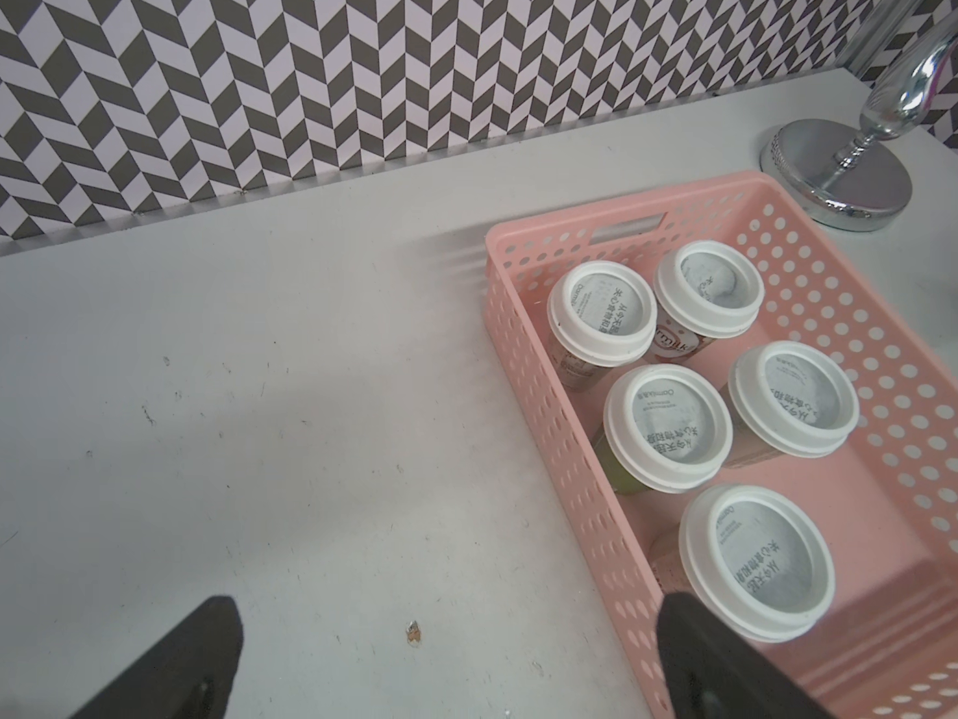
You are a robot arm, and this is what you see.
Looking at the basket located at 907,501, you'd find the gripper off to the left in this shot.
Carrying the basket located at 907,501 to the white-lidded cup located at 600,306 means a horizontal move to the left in the frame.
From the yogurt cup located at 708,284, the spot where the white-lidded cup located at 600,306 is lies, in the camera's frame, 3.5 inches to the left, 0.7 inches down and 0.9 inches back.
